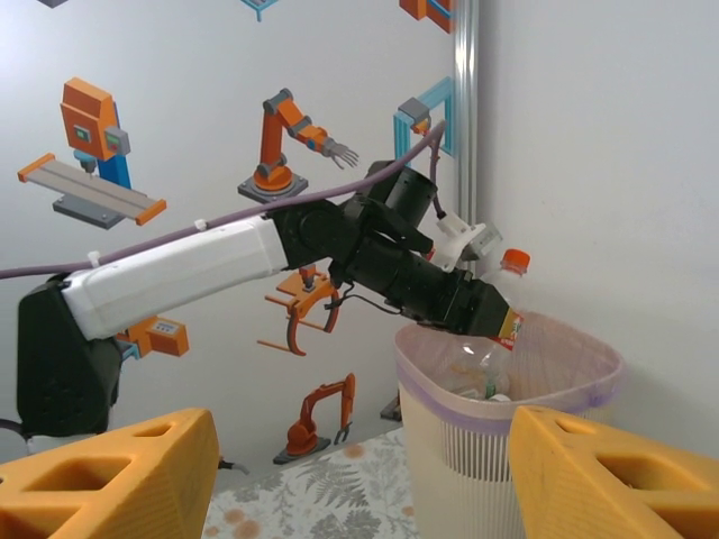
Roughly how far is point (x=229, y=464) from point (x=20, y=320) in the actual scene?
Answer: Straight line: 0.604 m.
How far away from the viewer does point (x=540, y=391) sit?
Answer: 0.638 m.
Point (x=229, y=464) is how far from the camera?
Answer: Maybe 0.839 m.
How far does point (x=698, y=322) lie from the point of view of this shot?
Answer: The camera is 0.619 m from point (x=698, y=322).
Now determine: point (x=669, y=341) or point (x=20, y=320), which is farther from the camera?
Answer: Point (x=669, y=341), I'd say.
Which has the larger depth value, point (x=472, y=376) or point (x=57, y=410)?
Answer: The farther one is point (x=472, y=376).
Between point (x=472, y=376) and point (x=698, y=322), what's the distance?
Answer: approx 0.323 m
